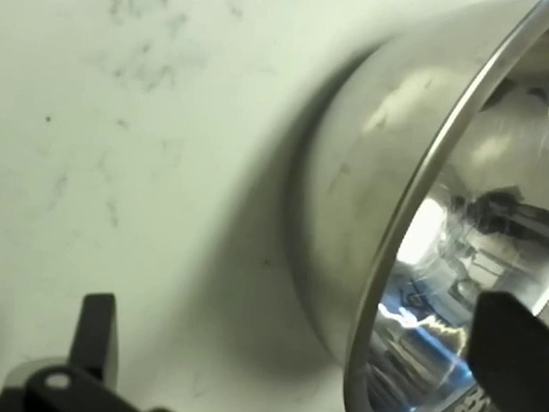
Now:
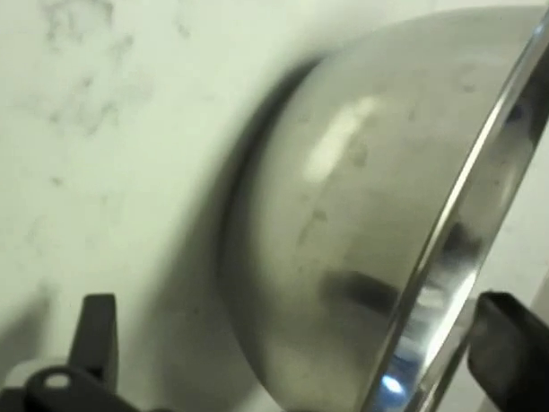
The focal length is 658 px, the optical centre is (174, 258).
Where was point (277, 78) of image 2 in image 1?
[344, 57]
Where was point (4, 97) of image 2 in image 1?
[77, 53]
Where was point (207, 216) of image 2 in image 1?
[271, 174]
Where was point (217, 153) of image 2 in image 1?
[279, 119]
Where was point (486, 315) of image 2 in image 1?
on the gripper
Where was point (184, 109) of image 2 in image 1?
[240, 76]
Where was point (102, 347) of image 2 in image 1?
on the gripper
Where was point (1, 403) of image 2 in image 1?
on the gripper
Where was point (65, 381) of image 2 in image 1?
on the gripper
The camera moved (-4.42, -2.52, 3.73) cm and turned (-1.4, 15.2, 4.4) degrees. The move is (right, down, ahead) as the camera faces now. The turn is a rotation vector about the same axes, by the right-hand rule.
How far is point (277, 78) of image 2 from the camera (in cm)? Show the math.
Same point in image 1: (344, 57)
Lens distortion: small
With the camera's turn undone = (344, 57) rotated by (1.4, -15.2, -4.4) degrees = (151, 40)
Disparity in x = 151 - 277 = -126 px
Pixels from centre = 151 - 174 = -23 px
Depth = (focal length * move right - pixels from centre * move ahead) / disparity = (658 * (-4.42) - (-23) * 3.73) / (-126) = (-2908.36 - (-85.79)) / (-126) = -2822.57 / (-126) = 22.4 cm
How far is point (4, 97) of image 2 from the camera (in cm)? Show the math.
Same point in image 1: (77, 53)
Lens distortion: small
With the camera's turn undone = (77, 53) rotated by (1.4, -15.2, -4.4) degrees = (-133, 33)
Disparity in x = -133 - 4 = -137 px
Pixels from centre = -133 - 174 = -307 px
Depth = (focal length * move right - pixels from centre * move ahead) / disparity = (658 * (-4.42) - (-307) * 3.73) / (-137) = (-2908.36 - (-1145.11)) / (-137) = -1763.25 / (-137) = 12.9 cm
